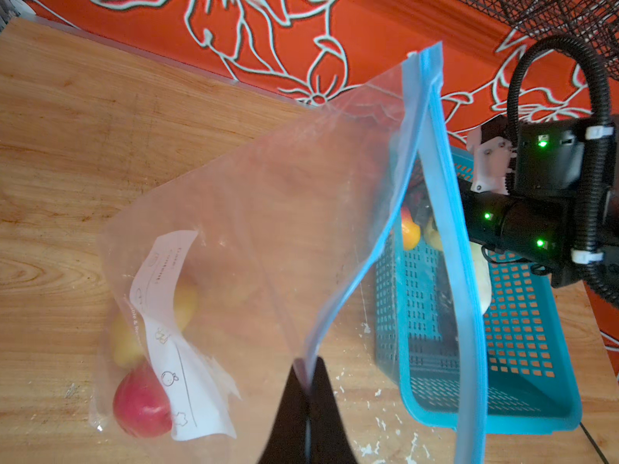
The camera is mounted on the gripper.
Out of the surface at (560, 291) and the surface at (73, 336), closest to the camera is the surface at (73, 336).
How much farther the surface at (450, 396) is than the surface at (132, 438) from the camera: 5.8 centimetres.
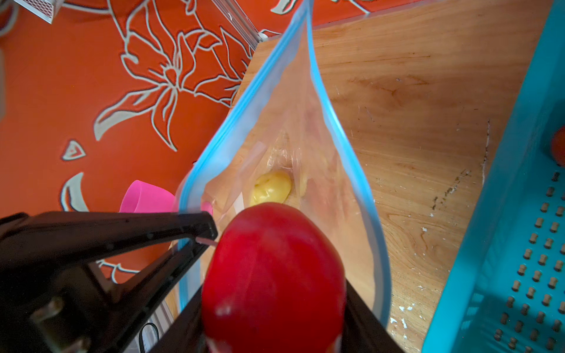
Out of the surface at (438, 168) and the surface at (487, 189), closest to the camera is the surface at (487, 189).
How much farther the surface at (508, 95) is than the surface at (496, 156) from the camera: 8.8 centimetres.
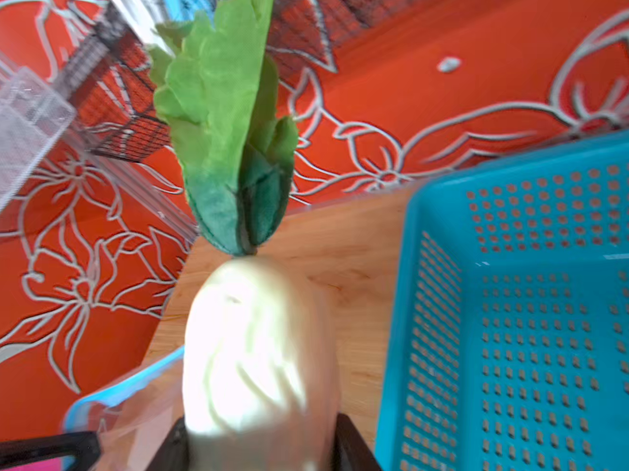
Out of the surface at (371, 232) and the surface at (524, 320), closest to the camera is the surface at (524, 320).
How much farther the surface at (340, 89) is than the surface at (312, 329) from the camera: 36.4 centimetres.
